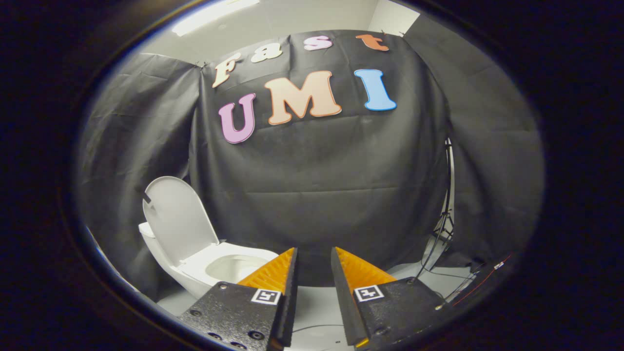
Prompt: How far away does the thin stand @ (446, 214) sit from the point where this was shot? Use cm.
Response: 63.1

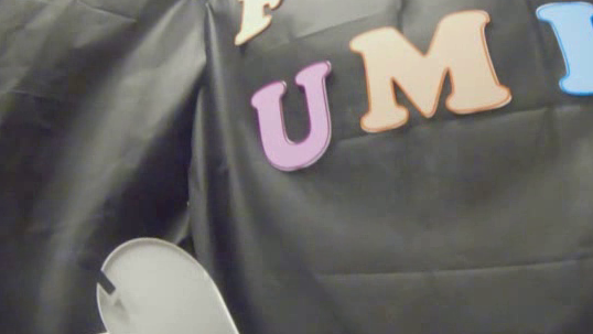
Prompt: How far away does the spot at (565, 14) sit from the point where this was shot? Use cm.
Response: 64.5

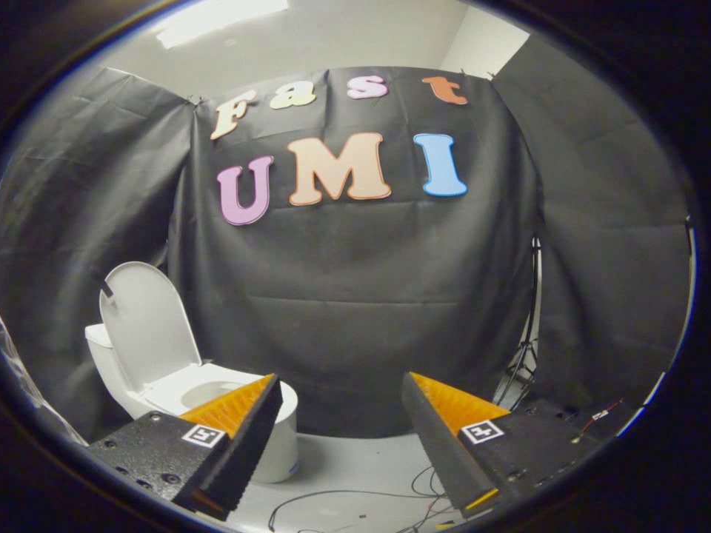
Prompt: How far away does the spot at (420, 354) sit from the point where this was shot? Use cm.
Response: 80.0

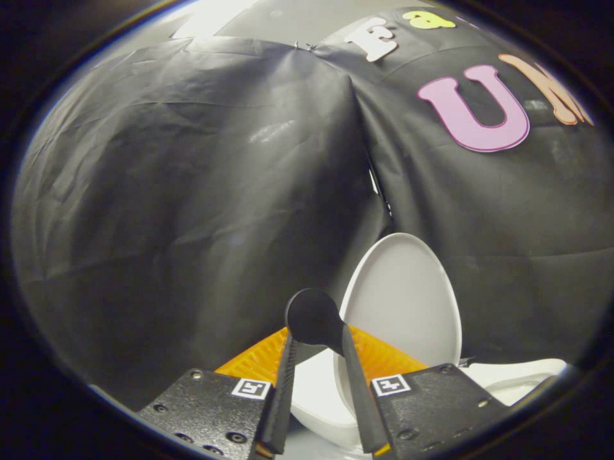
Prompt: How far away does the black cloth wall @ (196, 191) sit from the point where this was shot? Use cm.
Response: 40.1

